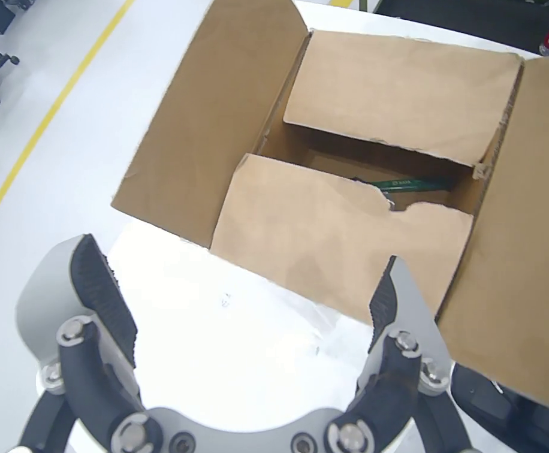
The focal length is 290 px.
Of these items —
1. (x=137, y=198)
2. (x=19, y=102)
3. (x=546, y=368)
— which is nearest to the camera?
(x=546, y=368)

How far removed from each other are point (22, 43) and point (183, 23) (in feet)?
5.794

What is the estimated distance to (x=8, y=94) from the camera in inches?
81.58

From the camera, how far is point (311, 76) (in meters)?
0.367

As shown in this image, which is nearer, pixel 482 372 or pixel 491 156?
pixel 482 372

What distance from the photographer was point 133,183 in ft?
0.824

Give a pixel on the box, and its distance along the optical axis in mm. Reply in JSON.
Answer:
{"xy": [383, 99], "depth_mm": 338}

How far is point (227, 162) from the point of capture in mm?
330

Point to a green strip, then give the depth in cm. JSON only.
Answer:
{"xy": [413, 183], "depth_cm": 43.3}

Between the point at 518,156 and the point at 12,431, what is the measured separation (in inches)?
82.76

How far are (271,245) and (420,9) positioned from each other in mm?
1287

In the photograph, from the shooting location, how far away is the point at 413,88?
0.329 meters

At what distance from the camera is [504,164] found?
267mm

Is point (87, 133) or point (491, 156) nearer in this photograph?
point (491, 156)

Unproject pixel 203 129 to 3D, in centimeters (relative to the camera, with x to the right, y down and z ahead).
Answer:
(-7.4, -10.1, 29.7)

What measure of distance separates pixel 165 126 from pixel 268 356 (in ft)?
1.149

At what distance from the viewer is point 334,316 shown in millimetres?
424

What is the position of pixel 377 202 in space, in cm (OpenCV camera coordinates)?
(9.6, -2.2, 27.8)

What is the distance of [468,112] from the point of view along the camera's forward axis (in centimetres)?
30.6
